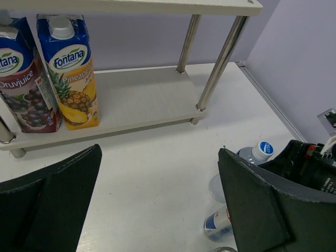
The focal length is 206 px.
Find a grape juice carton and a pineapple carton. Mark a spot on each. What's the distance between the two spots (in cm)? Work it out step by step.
Grape juice carton: at (21, 84), depth: about 32.0 cm
Pineapple carton: at (71, 73), depth: about 33.9 cm
Gap across the image: about 7.4 cm
Depth gap = 33.9 - 32.0 = 1.9 cm
Total distance = sqrt(gap across the image^2 + depth gap^2) = sqrt(7.4^2 + 1.9^2) = 7.6 cm
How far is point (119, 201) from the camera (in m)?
0.451
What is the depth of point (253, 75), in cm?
88.8
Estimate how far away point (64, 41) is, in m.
0.297
